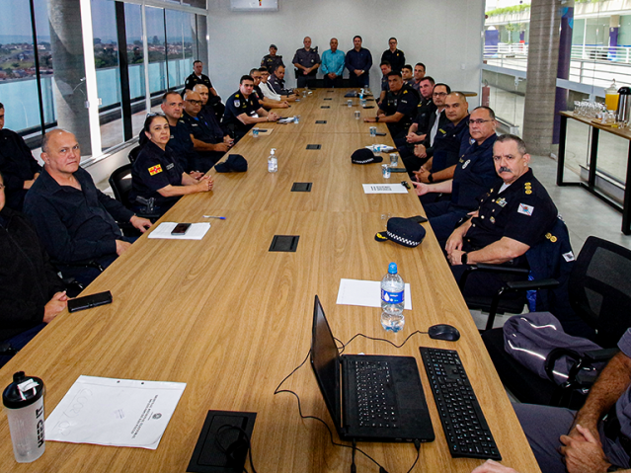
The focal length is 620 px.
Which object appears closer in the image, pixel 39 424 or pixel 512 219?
pixel 39 424

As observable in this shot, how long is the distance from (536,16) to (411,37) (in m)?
5.80

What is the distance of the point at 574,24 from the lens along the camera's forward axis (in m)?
8.44

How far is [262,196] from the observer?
4288 mm

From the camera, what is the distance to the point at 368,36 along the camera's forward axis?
47.7 ft

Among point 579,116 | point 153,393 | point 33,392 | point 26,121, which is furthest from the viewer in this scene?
point 26,121

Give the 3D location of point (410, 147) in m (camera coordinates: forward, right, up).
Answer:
(7.33, 1.11, 1.04)

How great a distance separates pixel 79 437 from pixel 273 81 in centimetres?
1061

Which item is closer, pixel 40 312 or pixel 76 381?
pixel 76 381

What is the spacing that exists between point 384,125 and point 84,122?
12.7ft

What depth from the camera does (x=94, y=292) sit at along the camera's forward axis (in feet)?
8.62

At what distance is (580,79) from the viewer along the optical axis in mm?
8039

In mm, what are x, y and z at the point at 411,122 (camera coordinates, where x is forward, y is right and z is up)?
(8234, 1260, 1497)

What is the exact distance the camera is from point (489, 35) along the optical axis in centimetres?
1386

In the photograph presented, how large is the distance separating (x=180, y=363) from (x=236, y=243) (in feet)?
4.22

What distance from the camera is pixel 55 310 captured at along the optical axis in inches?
109

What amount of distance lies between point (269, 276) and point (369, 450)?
4.11 feet

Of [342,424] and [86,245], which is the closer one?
[342,424]

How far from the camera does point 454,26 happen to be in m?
14.4

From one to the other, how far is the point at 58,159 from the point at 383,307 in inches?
86.8

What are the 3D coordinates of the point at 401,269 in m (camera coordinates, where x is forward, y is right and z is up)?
(2.88, 0.39, -0.15)

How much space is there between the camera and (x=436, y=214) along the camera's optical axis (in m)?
4.76

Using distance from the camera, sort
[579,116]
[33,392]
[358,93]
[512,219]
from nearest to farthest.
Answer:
[33,392]
[512,219]
[579,116]
[358,93]
